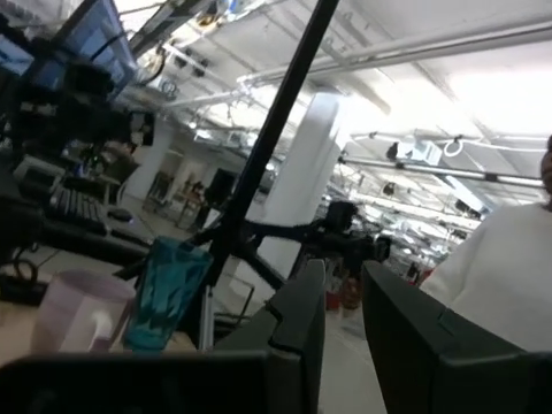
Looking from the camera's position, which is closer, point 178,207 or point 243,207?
point 243,207

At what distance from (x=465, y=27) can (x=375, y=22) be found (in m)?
0.944

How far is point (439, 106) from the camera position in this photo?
4.053 metres

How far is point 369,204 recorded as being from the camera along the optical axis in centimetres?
542.0

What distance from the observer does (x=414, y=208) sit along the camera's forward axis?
204.78 inches

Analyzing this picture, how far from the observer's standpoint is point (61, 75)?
50.5 centimetres

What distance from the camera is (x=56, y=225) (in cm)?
99.7

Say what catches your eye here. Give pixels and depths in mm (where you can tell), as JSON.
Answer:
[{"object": "purple mug", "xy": [84, 311], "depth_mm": 406}, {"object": "teal cup", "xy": [160, 292], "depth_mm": 552}, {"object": "person", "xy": [547, 286]}]

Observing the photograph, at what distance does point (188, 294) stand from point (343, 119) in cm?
434.2

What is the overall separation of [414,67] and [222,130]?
2922 mm

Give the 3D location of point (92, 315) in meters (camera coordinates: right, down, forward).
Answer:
(-0.192, 0.115, 0.408)

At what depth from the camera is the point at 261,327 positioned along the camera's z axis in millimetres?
66

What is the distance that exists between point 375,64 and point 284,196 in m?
1.826

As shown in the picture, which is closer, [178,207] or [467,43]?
[467,43]

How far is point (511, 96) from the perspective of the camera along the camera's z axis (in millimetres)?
3376

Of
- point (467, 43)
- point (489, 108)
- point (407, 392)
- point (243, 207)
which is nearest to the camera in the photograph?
point (407, 392)

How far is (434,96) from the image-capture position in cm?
392.1

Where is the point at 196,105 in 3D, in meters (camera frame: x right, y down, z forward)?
(-1.164, -1.504, 5.640)
